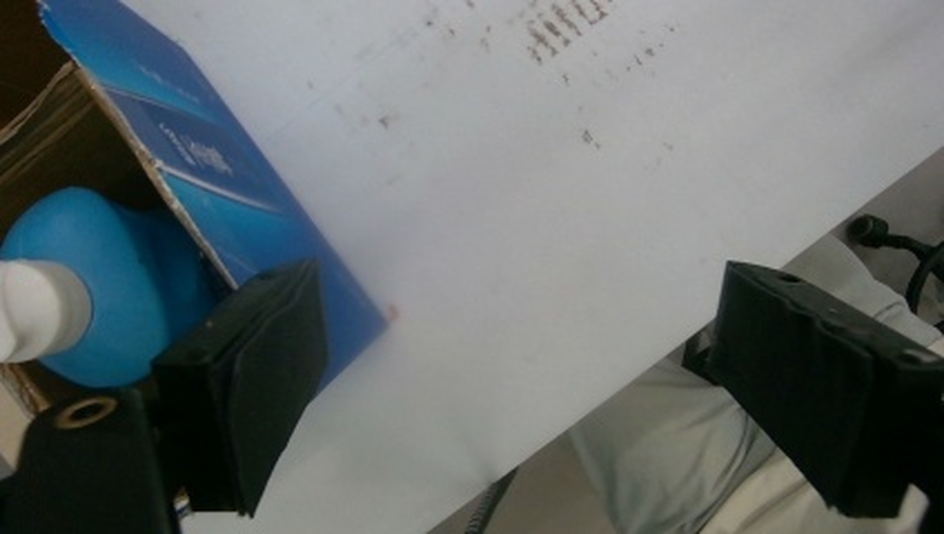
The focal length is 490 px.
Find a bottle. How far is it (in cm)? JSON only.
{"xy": [105, 288], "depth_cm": 17.3}
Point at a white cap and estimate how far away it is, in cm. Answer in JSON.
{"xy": [43, 294], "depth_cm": 15.2}
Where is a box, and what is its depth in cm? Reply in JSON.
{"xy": [125, 130], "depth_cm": 18.0}
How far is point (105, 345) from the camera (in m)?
0.173
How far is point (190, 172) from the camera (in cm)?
20.7
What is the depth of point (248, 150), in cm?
31.2
